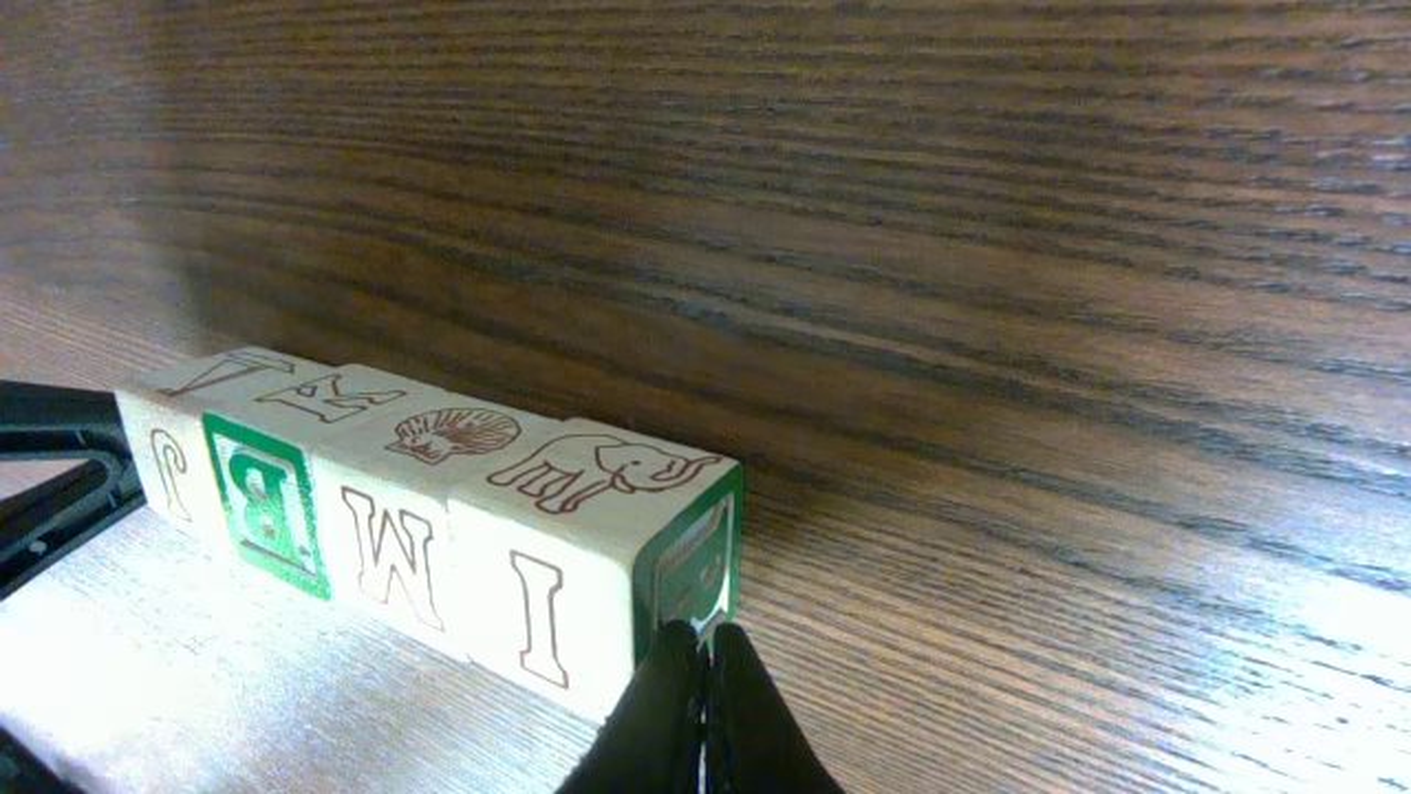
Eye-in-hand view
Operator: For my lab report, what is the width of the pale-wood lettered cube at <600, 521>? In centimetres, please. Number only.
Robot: 3.9
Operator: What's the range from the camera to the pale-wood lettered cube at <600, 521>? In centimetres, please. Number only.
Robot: 9.1
